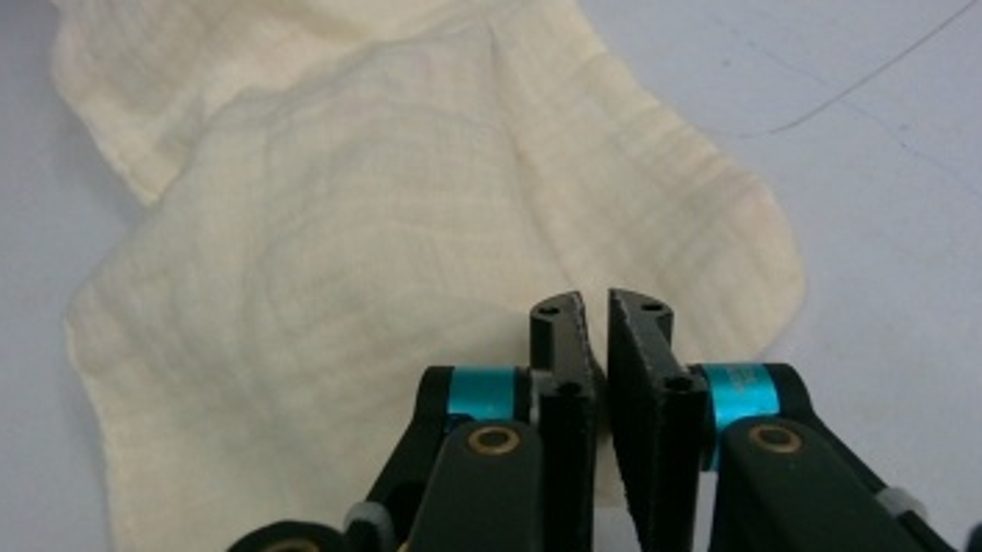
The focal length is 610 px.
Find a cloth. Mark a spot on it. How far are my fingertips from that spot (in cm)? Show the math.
Where the fingertips would meet: at (579, 356), depth ≈ 11.2 cm
Cloth: at (403, 162), depth ≈ 13.4 cm
Ahead = object depth − fingertip depth = 13.4 − 11.2 = 2.2 cm
Right of the fingertips ≈ -3.7 cm
Down from the fingertips ≈ -4.2 cm
Distance = √(ahead² + right² + down²) = √(2.2² + (-3.7)² + (-4.2)²) = 6.0 cm
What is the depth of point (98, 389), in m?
0.133
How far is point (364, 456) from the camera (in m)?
0.106
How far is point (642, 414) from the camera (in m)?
0.079
